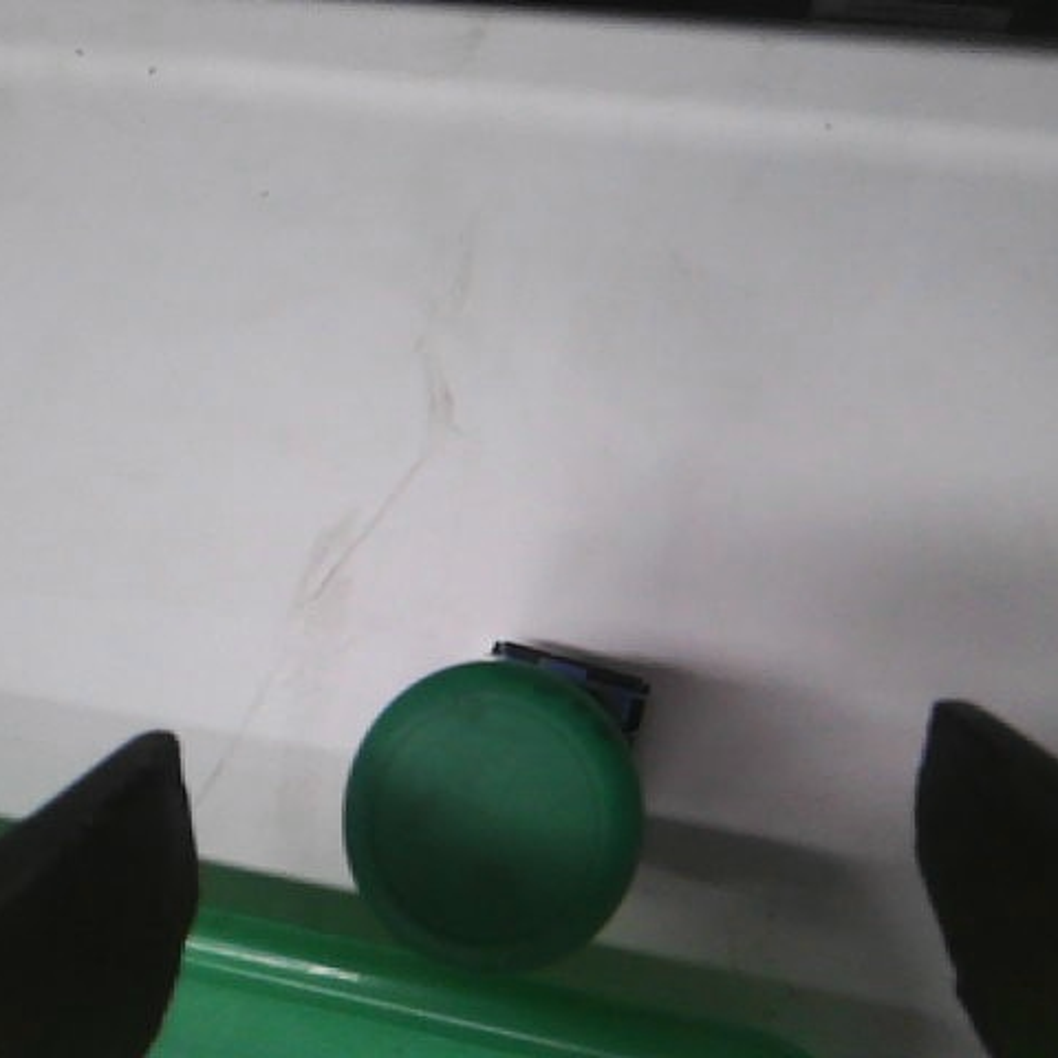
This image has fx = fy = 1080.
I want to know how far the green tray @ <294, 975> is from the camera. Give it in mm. Its depth is about 185 millimetres.
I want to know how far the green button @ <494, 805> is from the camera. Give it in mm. Its depth is about 138 millimetres.
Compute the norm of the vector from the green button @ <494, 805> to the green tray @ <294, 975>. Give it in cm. Just about 7.3 centimetres.
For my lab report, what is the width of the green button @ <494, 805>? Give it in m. Around 0.038 metres across.
